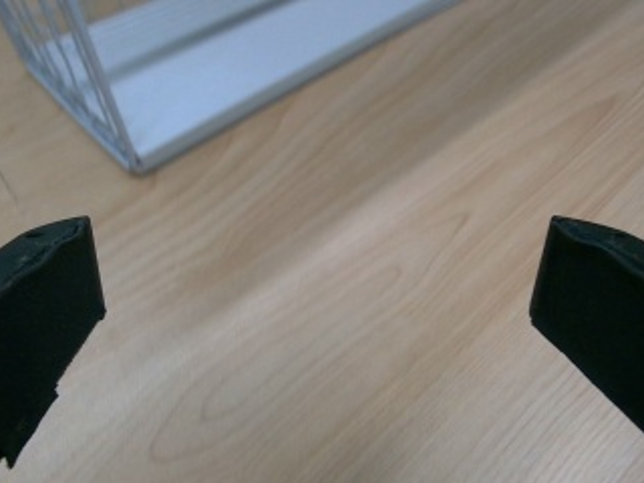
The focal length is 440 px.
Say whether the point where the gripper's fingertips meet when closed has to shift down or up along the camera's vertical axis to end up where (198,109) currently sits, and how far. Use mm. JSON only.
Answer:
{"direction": "up", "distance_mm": 81}

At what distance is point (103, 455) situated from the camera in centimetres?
14.3

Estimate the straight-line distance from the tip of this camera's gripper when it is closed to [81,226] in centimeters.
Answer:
5.8

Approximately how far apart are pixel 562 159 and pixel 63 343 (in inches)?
9.78

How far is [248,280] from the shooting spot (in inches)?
7.40

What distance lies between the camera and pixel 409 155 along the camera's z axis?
241 mm

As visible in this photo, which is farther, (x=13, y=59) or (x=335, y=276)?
(x=13, y=59)

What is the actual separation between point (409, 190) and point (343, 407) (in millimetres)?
114

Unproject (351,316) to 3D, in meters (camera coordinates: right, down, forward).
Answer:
(0.011, 0.031, 0.179)

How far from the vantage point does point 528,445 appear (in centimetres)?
15.2

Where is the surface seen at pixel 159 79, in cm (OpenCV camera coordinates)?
(-9.9, -9.9, 25.7)

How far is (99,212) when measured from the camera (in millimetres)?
209

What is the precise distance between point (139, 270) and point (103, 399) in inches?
2.26

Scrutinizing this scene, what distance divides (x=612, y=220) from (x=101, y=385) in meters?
0.236

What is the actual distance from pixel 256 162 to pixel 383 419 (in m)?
0.144

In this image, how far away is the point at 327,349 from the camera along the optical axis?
170 mm

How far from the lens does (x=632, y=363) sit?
0.074m

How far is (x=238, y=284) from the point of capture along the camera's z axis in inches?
7.35

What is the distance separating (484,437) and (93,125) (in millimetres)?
247

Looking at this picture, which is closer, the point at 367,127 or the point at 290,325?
the point at 290,325

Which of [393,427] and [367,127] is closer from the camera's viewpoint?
[393,427]

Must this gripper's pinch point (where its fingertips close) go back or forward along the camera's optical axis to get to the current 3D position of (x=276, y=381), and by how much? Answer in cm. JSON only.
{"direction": "forward", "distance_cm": 4.9}

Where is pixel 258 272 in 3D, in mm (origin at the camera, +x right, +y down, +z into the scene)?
(-28, 14, 191)

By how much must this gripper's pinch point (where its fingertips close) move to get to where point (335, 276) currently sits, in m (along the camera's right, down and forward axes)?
(0.005, 0.009, 0.078)

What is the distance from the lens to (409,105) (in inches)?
10.58
